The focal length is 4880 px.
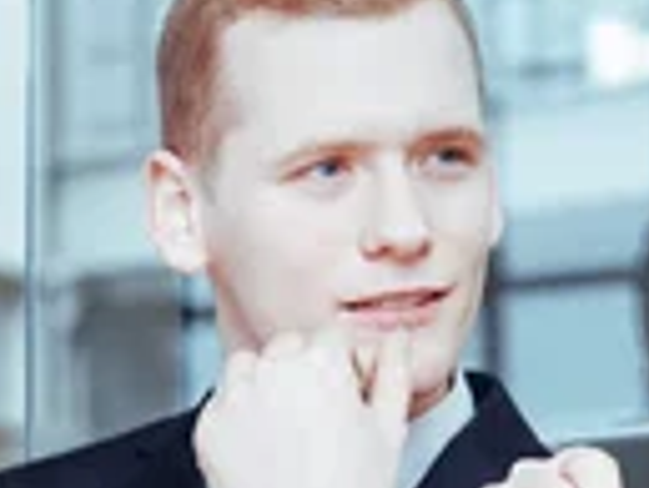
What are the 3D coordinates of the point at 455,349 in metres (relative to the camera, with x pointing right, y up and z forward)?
(0.08, -0.06, 2.96)

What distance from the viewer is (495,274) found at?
391 centimetres

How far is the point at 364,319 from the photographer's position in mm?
2935

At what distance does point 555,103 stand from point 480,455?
3.35ft

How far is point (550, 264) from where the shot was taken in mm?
3918

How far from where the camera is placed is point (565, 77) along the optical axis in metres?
3.94

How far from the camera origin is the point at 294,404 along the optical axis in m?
2.75

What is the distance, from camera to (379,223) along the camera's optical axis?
9.64 ft

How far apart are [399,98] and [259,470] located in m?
0.32

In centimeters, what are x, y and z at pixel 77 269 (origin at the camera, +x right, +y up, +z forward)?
(-21, -2, 408)

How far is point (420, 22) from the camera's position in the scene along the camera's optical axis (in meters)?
3.01

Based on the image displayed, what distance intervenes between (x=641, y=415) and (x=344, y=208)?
0.89 m

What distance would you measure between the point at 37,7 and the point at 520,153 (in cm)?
47

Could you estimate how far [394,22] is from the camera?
9.83 ft

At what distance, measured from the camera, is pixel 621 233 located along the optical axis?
3.91m

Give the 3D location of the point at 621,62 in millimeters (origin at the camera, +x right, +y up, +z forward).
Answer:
(236, 144, 3919)
